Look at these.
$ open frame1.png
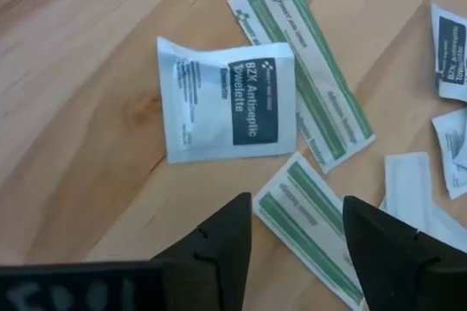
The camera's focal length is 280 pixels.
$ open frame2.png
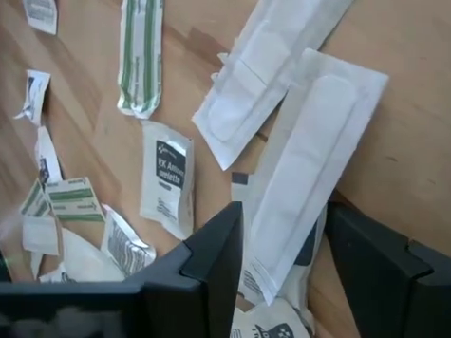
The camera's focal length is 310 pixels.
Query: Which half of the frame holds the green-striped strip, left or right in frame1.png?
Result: Right
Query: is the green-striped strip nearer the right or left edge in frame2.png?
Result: Left
